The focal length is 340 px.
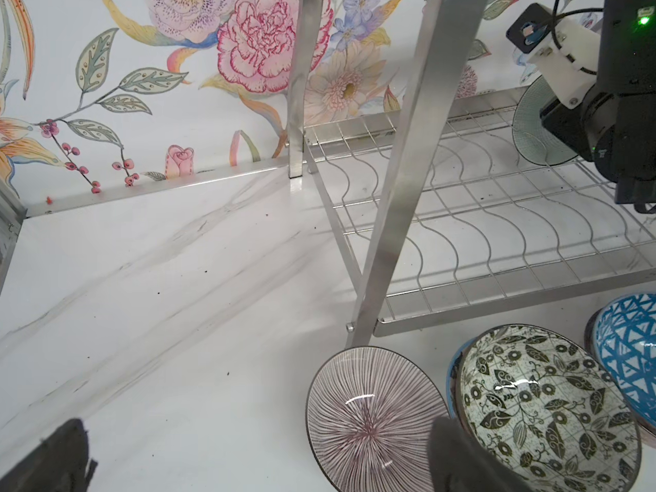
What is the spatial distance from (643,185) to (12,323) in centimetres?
62.7

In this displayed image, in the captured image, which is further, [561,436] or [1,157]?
[1,157]

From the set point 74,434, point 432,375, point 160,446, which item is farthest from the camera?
point 432,375

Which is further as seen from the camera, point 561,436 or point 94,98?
point 94,98

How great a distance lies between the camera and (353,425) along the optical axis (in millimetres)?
328

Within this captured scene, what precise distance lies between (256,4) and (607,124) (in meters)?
0.37

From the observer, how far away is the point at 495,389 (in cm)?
35.0

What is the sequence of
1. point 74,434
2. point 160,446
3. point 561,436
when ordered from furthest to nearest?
point 561,436, point 160,446, point 74,434

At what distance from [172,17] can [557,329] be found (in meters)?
0.54

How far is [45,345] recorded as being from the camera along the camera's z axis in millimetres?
342

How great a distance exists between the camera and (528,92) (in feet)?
1.72

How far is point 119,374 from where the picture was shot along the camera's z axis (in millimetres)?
335

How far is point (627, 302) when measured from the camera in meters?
0.36

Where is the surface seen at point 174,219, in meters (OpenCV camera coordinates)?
(-0.221, -0.036, 0.462)

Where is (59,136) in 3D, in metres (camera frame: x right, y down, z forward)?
(-0.382, -0.146, 0.426)

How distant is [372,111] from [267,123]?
17.5 cm

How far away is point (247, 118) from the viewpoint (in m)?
0.51

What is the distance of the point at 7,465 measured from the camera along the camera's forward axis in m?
0.28

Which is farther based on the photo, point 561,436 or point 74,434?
point 561,436

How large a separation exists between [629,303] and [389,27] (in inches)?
15.74

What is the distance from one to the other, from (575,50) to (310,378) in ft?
1.24

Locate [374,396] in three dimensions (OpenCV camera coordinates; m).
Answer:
(0.039, 0.132, 0.341)

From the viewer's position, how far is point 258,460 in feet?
1.02
